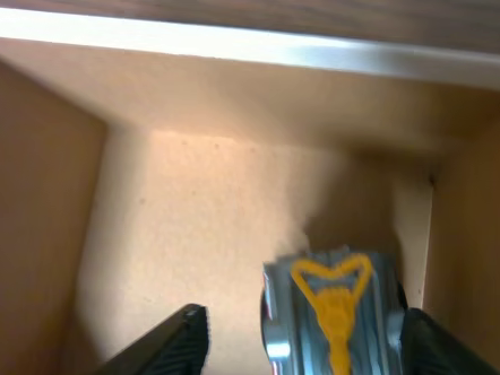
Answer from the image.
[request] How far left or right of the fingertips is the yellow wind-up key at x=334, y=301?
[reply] right: 1.0 centimeters
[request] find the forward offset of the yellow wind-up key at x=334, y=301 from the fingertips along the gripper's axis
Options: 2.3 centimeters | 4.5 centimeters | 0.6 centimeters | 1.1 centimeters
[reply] 2.3 centimeters
